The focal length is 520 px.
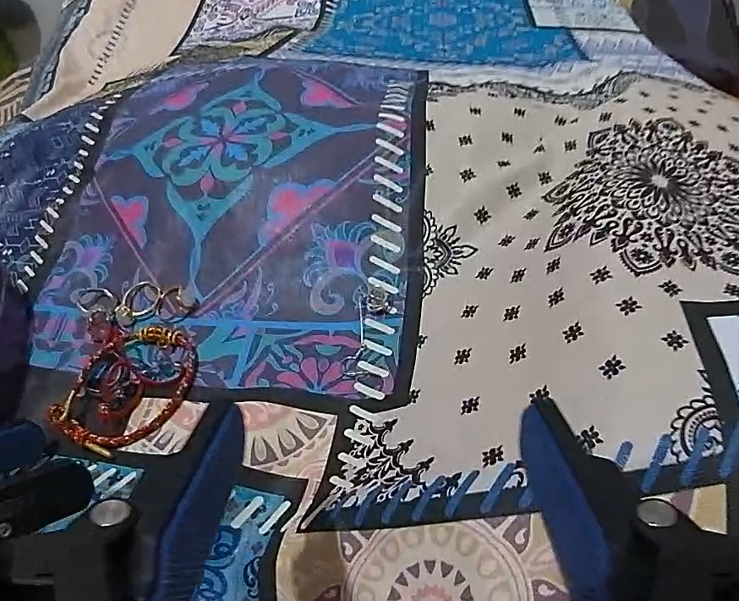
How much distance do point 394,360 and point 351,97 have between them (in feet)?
0.529

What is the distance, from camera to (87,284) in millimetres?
240

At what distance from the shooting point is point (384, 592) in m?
0.128

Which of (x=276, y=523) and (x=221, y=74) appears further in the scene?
(x=221, y=74)

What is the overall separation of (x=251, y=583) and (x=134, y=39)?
2.027ft

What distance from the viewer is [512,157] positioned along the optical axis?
9.12 inches

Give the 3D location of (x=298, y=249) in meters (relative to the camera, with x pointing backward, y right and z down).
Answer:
(-0.230, -0.032, -0.023)

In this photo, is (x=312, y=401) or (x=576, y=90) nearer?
(x=312, y=401)

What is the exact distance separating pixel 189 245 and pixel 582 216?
175mm

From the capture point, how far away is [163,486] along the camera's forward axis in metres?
0.083

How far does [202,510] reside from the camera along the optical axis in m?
0.086

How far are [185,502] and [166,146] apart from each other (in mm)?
233

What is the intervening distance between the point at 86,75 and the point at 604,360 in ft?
2.021

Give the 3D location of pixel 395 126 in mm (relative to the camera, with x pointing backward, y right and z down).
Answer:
(-244, 12, -84)

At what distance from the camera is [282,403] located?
0.617ft

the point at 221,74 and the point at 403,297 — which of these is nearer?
the point at 403,297

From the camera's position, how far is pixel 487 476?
5.10 inches

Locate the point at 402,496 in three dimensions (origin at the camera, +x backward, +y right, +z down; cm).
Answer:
(-13.9, 0.9, 5.5)

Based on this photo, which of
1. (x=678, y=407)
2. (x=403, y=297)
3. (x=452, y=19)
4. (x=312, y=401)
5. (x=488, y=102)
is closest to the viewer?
(x=678, y=407)

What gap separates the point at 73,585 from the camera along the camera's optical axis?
0.188 feet

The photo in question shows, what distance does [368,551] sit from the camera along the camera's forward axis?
0.137 m

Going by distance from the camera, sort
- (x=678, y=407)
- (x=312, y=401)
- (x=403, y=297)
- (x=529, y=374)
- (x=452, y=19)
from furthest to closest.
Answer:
(x=452, y=19)
(x=403, y=297)
(x=312, y=401)
(x=529, y=374)
(x=678, y=407)

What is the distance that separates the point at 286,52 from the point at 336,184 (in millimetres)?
215
